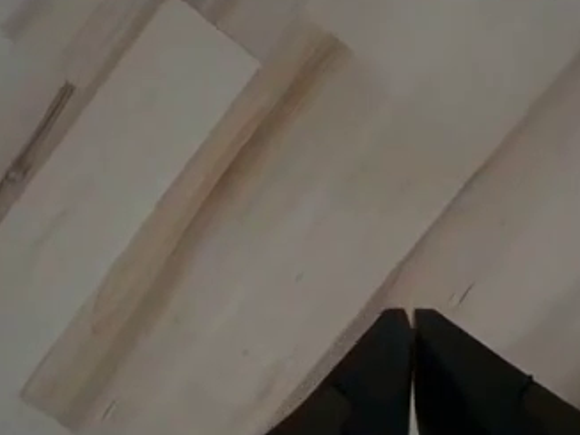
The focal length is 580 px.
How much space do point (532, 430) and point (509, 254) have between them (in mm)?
188

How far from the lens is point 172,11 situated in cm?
22.3

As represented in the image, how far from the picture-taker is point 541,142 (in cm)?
22.4

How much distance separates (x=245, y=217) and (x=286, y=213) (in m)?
0.02

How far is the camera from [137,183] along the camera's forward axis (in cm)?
23.7

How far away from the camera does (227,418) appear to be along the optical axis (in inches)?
10.05

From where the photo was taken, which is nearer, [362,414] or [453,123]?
[362,414]

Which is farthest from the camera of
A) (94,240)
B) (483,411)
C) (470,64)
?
(94,240)

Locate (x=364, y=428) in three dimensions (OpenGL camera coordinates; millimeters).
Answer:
(8, -23, -60)

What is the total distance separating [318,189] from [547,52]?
0.10 m

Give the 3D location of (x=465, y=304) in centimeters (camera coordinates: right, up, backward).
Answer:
(7.6, -3.7, -23.9)

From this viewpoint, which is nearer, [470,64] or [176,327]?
[470,64]

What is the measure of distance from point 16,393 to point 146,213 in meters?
0.10

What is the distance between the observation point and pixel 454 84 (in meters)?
0.22

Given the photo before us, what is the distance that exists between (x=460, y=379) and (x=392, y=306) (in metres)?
0.17

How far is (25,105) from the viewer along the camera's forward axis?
23.3cm

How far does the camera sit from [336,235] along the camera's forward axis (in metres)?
0.24

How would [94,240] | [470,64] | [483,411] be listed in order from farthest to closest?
1. [94,240]
2. [470,64]
3. [483,411]

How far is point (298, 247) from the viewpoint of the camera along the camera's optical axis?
0.782 ft

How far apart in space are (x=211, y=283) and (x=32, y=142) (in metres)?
0.09

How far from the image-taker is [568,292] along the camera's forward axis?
23.5cm

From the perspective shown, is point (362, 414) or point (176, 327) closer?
point (362, 414)

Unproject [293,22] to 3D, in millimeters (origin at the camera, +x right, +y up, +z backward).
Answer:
(2, 73, -221)
